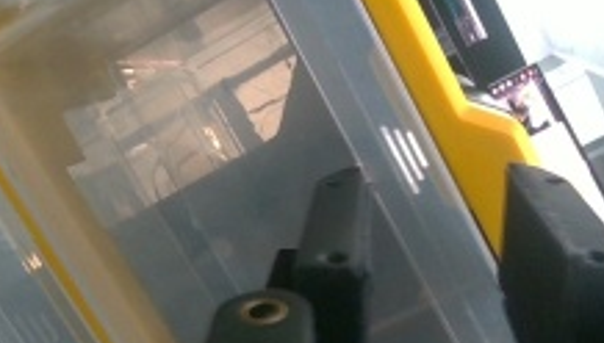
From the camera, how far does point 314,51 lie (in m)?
0.094

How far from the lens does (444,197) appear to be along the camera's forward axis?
0.095 m

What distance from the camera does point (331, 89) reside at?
3.71 inches

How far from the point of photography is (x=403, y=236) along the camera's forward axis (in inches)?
3.79

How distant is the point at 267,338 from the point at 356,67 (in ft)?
0.148

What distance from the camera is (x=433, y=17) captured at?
157.0 centimetres

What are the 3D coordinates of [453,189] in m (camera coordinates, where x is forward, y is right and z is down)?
(0.095, 0.025, 0.003)

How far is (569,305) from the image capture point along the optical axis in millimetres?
70

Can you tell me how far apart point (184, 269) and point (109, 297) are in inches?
0.70

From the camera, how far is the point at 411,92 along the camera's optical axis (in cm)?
9.6

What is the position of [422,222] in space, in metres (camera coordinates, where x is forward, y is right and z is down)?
(0.096, 0.020, 0.008)

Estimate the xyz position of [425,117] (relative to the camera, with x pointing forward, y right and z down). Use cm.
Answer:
(9.6, 2.0, -0.9)

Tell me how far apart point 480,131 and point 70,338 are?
101 mm

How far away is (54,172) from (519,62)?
5.298 ft

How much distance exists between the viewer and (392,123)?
93mm

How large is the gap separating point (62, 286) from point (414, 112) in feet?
0.288

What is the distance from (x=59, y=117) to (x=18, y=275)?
0.148 feet

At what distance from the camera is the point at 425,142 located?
0.094 m
